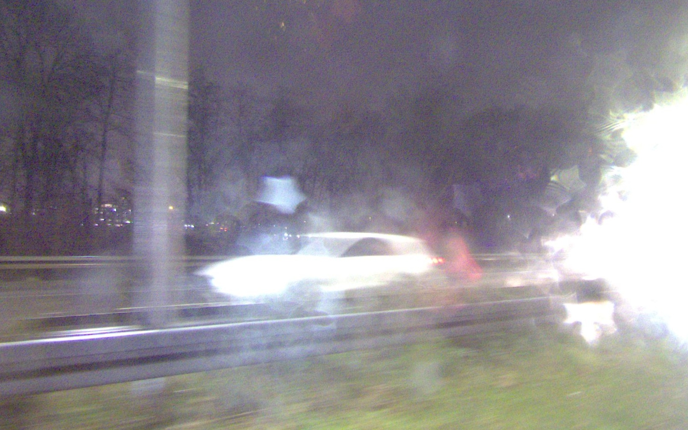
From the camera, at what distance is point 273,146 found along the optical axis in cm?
3637

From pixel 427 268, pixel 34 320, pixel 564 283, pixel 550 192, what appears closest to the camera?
pixel 564 283

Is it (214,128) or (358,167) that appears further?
(214,128)

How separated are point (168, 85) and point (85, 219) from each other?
14342 mm

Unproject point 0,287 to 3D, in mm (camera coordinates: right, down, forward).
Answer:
(-7987, 1636, 10731)

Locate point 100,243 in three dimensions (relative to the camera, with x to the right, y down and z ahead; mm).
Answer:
(-8051, 912, 15195)

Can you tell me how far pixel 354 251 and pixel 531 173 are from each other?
28.5 m

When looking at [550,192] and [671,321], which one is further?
[550,192]

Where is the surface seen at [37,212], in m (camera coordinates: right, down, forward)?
(-9.67, -0.07, 14.61)

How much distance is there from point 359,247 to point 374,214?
10.2 metres

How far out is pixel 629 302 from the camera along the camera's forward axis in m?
5.82

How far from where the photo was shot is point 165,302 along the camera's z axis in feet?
29.4

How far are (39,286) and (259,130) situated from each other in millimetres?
24414

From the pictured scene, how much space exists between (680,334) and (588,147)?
30.5 m

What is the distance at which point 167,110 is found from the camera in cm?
312

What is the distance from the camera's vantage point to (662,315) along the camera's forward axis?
645 centimetres

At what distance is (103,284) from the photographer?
11.8 meters

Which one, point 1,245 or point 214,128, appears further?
point 214,128

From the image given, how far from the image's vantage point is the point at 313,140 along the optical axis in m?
35.5

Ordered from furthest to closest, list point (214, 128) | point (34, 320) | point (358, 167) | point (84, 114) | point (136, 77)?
point (214, 128) → point (84, 114) → point (358, 167) → point (34, 320) → point (136, 77)

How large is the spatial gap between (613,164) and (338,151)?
85.6 feet

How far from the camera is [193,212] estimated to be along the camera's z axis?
20.0 m

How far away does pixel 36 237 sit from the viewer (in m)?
14.7
